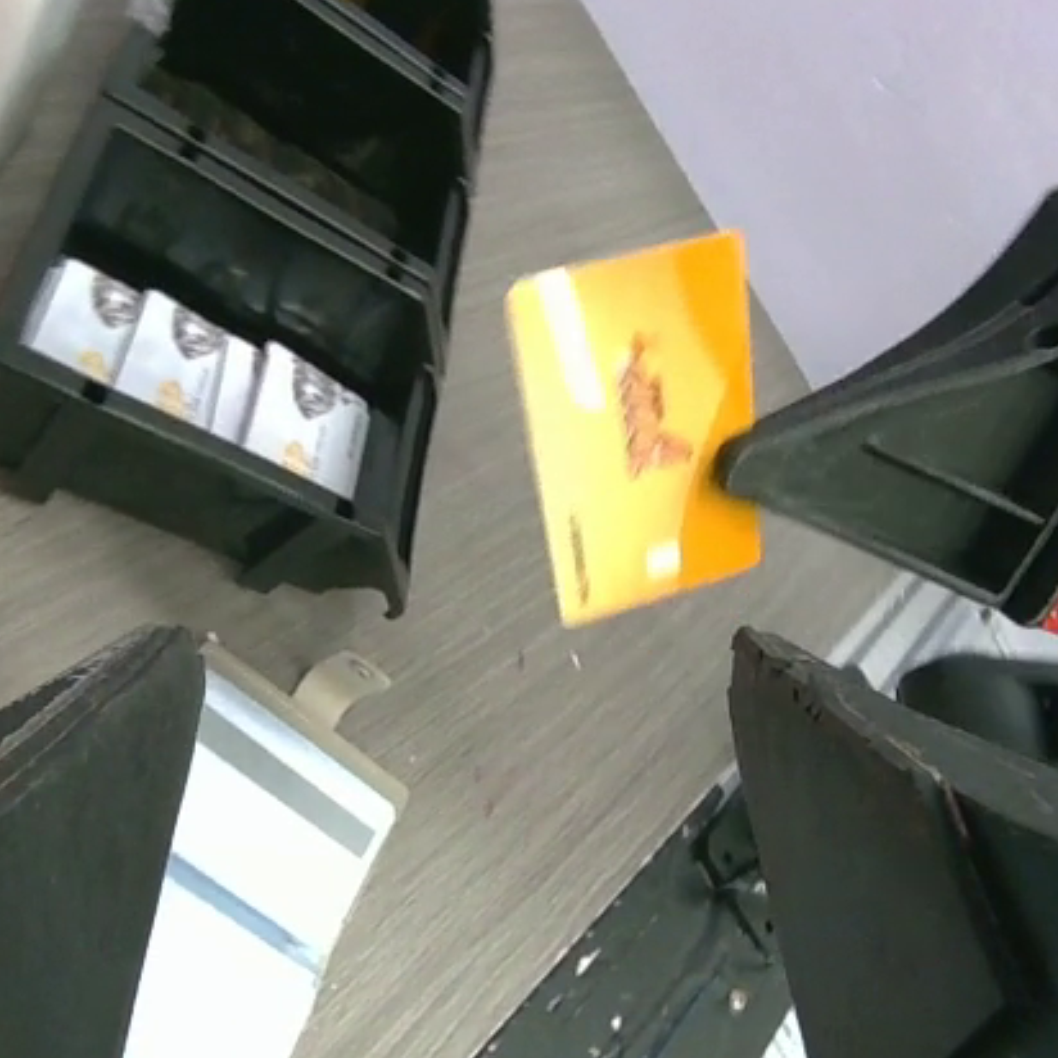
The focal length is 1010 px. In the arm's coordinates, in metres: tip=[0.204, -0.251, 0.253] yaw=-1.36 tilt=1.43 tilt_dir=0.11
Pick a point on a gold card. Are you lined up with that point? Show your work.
Gold card: pixel (627, 345)
Spot straight below the gripper: (32, 895)
Gap right in the picture ≈ 0.048 m
Gap up in the picture ≈ 0.088 m
Picture right, in the arm's axes = (cos(yaw), sin(yaw)) = (cos(-1.36), sin(-1.36)) = (0.209, -0.978)
Picture up, in the arm's axes = (-sin(yaw), cos(yaw)) = (0.978, 0.209)
Move = gap right * picture right + gap up * picture up = 0.048 * (0.209, -0.978) + 0.088 * (0.978, 0.209) = (0.096, -0.029) m
Goal = tip + move = (0.204, -0.251) + (0.096, -0.029) = (0.300, -0.280) m
Distance to move = sqrt(0.096^2 + (-0.029)^2) = 0.100 m
Lined up (within 0.02 m)? 0.100 >= 0.02, so no
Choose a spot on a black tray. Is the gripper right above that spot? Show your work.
Black tray: pixel (52, 424)
Spot straight below the gripper: (32, 895)
Gap right in the picture ≈ -0.038 m
Gap up in the picture ≈ 0.128 m
Picture right, in the arm's axes = (cos(yaw), sin(yaw)) = (cos(-1.36), sin(-1.36)) = (0.209, -0.978)
Picture up, in the arm's axes = (-sin(yaw), cos(yaw)) = (0.978, 0.209)
Move = gap right * picture right + gap up * picture up = -0.038 * (0.209, -0.978) + 0.128 * (0.978, 0.209) = (0.117, 0.064) m
Goal = tip + move = (0.204, -0.251) + (0.117, 0.064) = (0.321, -0.187) m
Distance to move = sqrt(0.117^2 + 0.064^2) = 0.133 m
Lined up (within 0.02 m)? 0.133 >= 0.02, so no
